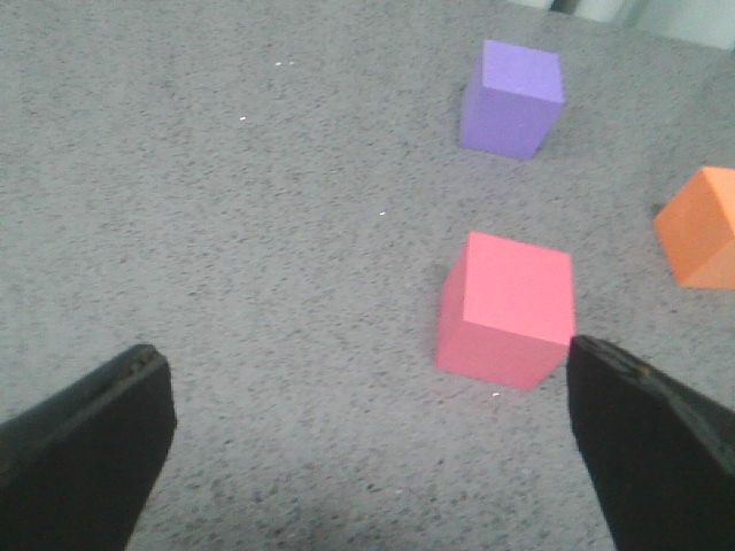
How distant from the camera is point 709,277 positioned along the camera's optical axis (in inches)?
15.45

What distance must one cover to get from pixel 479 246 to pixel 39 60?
0.36 metres

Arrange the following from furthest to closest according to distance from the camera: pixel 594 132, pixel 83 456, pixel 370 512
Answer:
pixel 594 132
pixel 370 512
pixel 83 456

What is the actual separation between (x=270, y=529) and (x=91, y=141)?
0.28m

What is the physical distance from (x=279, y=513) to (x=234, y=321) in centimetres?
10.8

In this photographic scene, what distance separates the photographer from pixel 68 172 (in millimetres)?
374

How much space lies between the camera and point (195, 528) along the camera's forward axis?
0.27m

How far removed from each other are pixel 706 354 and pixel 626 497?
34.1 cm

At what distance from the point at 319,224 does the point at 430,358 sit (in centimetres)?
11.7

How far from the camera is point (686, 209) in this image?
39.9cm

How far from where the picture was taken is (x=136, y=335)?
0.32 m

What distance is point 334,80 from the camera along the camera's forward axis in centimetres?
47.3

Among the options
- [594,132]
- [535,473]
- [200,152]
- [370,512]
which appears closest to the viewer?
[370,512]

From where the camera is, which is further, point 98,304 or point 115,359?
point 98,304

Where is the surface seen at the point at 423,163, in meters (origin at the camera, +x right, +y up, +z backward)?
(0.042, 0.066, -0.432)

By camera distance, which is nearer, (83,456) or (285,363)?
(83,456)

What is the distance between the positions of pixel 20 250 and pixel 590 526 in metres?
0.35

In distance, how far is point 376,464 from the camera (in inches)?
11.63

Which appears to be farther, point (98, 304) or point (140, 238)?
point (140, 238)

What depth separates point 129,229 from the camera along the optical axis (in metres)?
0.36

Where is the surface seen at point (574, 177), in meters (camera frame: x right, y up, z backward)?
(0.164, 0.058, -0.450)

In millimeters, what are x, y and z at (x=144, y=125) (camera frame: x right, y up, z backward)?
(-162, 90, -408)

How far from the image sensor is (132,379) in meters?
0.09
